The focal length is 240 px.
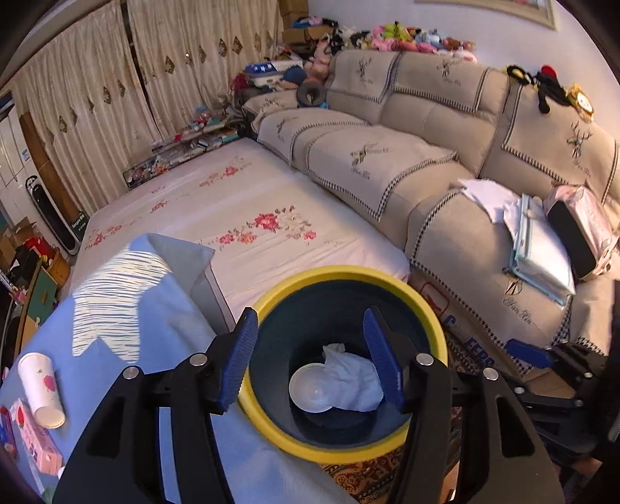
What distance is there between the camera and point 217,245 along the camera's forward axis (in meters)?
1.026

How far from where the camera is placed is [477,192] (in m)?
0.669

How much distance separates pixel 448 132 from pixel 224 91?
2.117 m

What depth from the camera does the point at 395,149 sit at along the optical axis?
894mm

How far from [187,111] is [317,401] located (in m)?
2.659

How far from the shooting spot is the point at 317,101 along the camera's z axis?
1574 millimetres

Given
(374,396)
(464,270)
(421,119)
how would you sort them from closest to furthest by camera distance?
(374,396)
(464,270)
(421,119)

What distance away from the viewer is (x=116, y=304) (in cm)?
21.8

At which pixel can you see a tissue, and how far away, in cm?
(348,380), 35.7 cm

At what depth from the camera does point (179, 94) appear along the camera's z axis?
173.1cm

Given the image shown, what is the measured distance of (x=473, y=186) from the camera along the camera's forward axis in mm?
704

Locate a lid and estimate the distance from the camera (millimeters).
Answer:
(310, 392), 363 millimeters

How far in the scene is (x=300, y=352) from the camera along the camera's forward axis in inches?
14.76

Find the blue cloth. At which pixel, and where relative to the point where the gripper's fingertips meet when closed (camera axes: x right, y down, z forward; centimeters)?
(162, 310), offset (-15.5, 2.4, 8.6)

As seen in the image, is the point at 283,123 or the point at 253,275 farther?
the point at 283,123

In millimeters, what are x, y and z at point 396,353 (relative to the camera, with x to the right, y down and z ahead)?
(33, 36, 79)

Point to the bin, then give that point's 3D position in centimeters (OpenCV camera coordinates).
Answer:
[387, 446], at (7.0, 16.9, 15.2)

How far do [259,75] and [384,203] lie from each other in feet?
5.189

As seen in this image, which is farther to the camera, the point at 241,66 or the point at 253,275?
the point at 241,66

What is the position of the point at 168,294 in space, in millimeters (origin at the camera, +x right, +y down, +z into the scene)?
(-158, 45, 234)

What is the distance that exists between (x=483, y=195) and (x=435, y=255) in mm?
304

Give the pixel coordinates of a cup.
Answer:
(40, 388)
